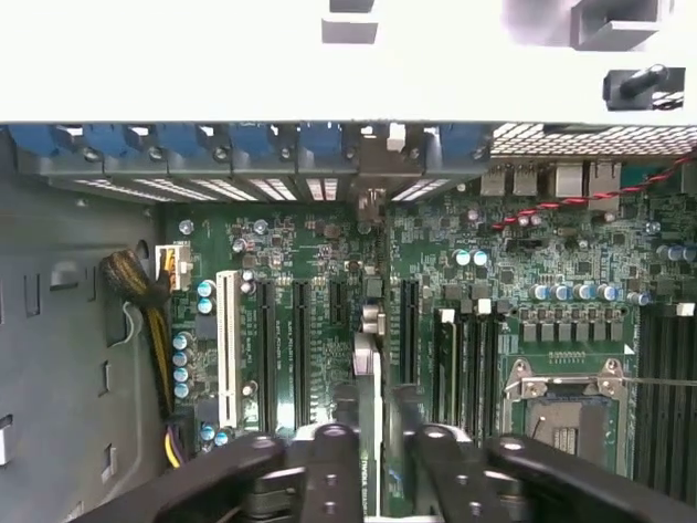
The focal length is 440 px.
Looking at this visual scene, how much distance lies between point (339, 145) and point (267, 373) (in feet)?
0.521

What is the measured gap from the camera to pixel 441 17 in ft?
0.841

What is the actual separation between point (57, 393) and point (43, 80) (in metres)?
0.114

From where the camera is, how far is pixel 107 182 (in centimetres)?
15.1

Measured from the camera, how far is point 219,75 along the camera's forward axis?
0.313 feet

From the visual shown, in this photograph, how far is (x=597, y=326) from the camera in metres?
0.249

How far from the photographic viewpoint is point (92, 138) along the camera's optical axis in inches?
4.89

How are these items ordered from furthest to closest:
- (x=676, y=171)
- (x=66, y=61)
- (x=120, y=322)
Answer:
1. (x=676, y=171)
2. (x=120, y=322)
3. (x=66, y=61)

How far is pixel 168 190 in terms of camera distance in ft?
0.586

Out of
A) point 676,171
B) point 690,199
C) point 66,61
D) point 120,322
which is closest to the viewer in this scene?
point 66,61

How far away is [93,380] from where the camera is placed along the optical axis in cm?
18.0

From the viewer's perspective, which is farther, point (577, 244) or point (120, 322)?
point (577, 244)

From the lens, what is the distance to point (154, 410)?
0.238 metres

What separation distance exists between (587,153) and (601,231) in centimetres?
6.5

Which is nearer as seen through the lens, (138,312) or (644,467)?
(138,312)

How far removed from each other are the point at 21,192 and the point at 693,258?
1.088 feet

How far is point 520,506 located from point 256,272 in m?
0.183

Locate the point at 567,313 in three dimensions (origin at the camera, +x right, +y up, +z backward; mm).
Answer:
(128, -30, -253)

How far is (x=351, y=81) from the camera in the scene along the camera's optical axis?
0.097 meters

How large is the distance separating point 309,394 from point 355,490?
6.81 inches

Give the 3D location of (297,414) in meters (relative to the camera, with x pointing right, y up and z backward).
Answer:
(-0.029, -0.088, -0.248)

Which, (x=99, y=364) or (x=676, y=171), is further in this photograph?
(x=676, y=171)

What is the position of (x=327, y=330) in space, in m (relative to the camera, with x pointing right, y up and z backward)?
(-0.012, -0.039, -0.248)
